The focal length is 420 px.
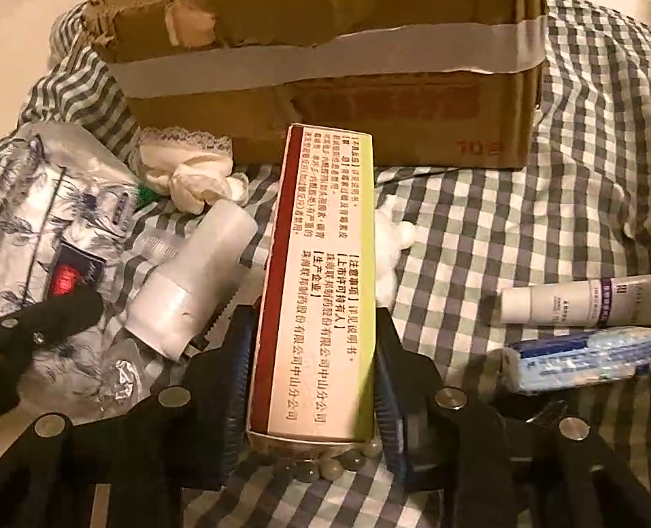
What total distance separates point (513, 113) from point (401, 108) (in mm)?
64

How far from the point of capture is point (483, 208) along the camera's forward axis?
0.24 m

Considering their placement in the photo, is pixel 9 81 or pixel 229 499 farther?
pixel 9 81

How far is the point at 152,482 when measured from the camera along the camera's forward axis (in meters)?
0.06

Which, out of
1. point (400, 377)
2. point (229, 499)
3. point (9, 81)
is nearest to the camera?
point (400, 377)

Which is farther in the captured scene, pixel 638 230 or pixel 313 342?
pixel 638 230

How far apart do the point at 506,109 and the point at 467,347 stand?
0.13 meters

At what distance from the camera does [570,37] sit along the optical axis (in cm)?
28.8

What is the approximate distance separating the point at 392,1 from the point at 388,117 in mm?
76

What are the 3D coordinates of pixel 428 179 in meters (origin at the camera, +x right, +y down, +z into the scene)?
(0.067, -0.054, 0.260)

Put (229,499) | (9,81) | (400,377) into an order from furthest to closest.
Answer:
(9,81) → (229,499) → (400,377)

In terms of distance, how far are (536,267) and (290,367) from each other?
0.18 metres

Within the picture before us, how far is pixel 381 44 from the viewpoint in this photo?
175mm

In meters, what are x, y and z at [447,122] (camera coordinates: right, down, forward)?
(0.069, -0.078, 0.218)

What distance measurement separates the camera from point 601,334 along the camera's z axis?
16.0 cm

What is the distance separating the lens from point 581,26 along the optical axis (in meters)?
0.29

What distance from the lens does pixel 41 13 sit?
0.55 meters

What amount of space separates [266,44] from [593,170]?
0.23 metres

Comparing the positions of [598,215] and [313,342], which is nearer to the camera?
[313,342]

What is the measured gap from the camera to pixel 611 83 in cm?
26.3

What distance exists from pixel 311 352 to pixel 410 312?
5.26 inches

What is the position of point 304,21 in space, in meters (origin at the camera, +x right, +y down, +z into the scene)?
(-0.009, -0.110, 0.167)

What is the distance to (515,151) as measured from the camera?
233mm
